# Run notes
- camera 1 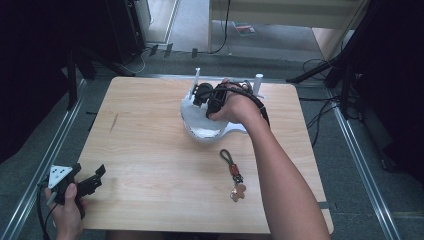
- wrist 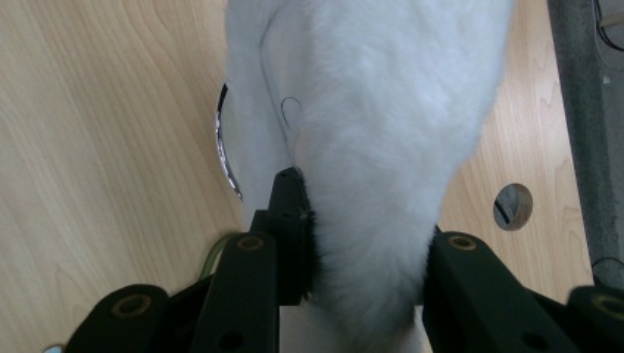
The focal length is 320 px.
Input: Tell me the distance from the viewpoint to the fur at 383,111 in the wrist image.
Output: From the lens, the fur at 383,111 in the wrist image is about 75 millimetres away.
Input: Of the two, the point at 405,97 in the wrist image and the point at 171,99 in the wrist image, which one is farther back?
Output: Looking at the point at 405,97 in the wrist image and the point at 171,99 in the wrist image, the one further back is the point at 171,99 in the wrist image.
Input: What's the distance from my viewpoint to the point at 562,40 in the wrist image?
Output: Looking through the camera, the point at 562,40 in the wrist image is about 1121 millimetres away.
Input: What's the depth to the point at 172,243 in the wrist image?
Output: The camera's distance to the point at 172,243 in the wrist image comes out to 244 millimetres.
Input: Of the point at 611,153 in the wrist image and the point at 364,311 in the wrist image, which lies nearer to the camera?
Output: Between the point at 611,153 in the wrist image and the point at 364,311 in the wrist image, the one closer to the camera is the point at 364,311 in the wrist image.
